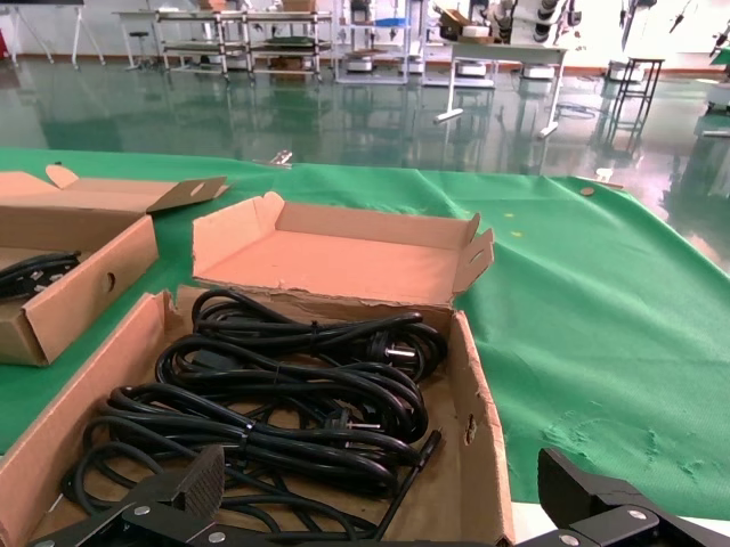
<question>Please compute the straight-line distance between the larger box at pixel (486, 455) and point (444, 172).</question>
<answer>56.6 cm</answer>
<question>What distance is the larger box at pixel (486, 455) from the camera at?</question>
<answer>23.0 cm</answer>
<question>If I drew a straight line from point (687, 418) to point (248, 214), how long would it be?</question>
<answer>44.3 cm</answer>
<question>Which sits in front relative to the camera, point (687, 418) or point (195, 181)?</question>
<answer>point (687, 418)</answer>
